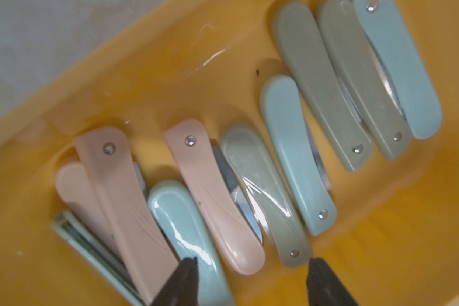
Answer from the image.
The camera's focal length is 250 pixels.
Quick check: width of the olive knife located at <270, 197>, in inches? About 0.8 inches
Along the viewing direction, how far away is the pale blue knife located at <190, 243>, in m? About 0.135 metres
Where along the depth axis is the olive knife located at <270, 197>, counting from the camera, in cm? About 14.0 centimetres
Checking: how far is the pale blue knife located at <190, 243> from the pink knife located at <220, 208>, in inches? About 0.9 inches
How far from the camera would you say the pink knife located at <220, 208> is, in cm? About 13.7 centimetres
